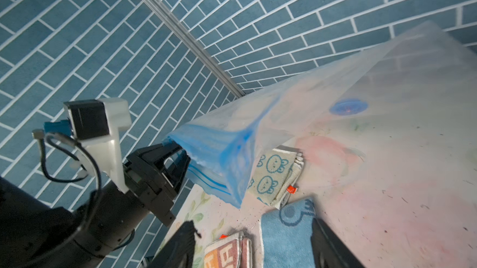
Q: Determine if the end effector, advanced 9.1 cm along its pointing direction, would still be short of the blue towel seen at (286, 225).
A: yep
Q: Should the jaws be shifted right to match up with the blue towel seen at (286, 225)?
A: yep
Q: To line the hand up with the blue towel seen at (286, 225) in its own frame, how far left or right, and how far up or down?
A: right by 7.7 cm, then down by 26.4 cm
